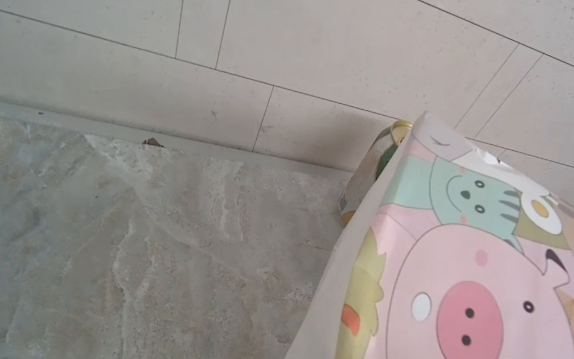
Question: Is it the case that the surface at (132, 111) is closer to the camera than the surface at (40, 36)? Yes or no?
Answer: no

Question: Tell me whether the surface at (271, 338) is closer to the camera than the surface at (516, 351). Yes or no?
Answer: no

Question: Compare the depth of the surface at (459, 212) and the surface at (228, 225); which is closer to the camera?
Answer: That would be the surface at (459, 212).

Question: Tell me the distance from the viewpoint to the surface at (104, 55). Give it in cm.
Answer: That's 40.4 centimeters.

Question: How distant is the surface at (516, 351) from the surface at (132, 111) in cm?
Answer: They're about 41.6 centimeters apart.

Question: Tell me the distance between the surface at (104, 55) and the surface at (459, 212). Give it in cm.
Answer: I get 35.9 centimeters.

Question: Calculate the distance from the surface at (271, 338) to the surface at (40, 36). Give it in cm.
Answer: Just about 31.4 centimeters.

